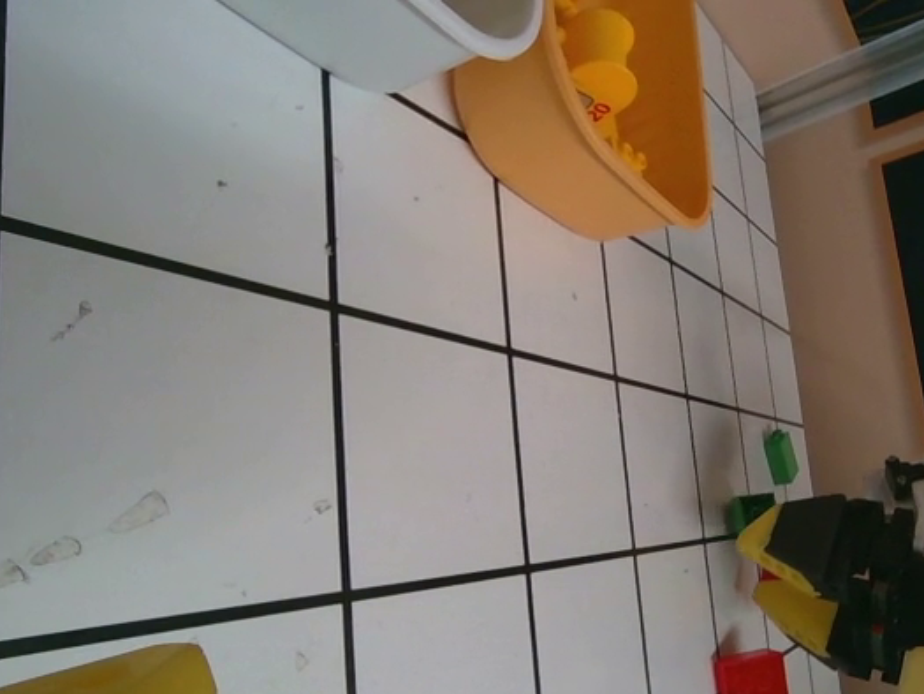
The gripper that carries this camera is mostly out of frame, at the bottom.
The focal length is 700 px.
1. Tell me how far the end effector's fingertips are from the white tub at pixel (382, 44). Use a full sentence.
The fingertips are 0.23 metres from the white tub at pixel (382, 44).
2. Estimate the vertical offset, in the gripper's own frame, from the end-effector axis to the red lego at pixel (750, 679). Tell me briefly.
Go 0.28 metres down.
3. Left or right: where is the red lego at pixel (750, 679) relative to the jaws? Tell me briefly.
The answer is right.
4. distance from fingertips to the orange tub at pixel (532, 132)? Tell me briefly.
0.26 metres from the fingertips.
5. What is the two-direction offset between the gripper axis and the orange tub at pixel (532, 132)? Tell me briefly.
Shift 0.01 metres left and 0.05 metres up.
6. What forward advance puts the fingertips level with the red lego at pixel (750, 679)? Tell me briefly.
0.27 metres in the pointing direction.
